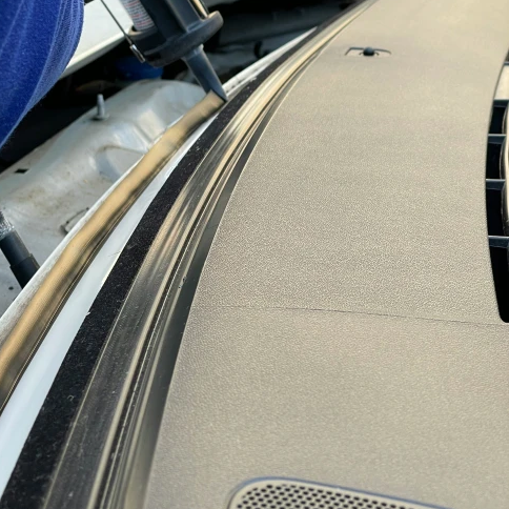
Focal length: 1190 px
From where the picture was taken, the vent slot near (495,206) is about 0.687 meters away.
